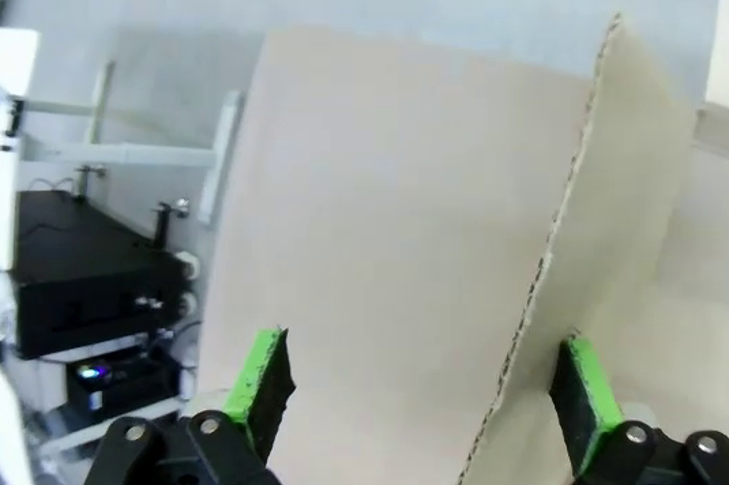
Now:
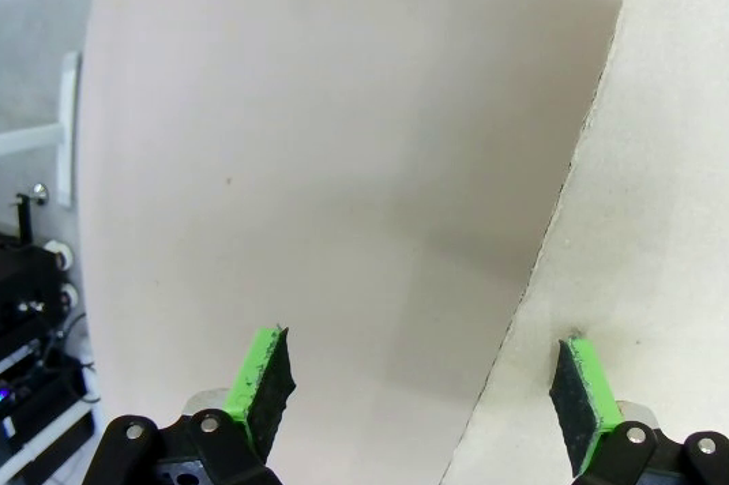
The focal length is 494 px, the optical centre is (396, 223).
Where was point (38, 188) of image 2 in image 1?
[181, 202]
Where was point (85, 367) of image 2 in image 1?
[184, 369]
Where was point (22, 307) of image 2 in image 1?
[141, 300]
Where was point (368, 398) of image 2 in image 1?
[404, 396]
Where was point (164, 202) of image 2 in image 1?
[288, 216]
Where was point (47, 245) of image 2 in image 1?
[178, 254]
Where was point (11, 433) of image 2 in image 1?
[97, 407]
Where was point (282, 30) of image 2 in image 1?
[391, 107]
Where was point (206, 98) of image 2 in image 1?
[331, 147]
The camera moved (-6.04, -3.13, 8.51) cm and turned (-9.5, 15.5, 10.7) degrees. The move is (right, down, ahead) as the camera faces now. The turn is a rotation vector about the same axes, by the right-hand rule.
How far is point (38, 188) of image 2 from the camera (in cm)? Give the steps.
Match in image 1: (181, 202)
Lens distortion: too large to triangulate
Depth by eye ≈ 132.7 cm
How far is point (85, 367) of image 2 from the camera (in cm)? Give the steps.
Match in image 1: (184, 369)
Lens distortion: too large to triangulate
Depth by eye ≈ 141.4 cm
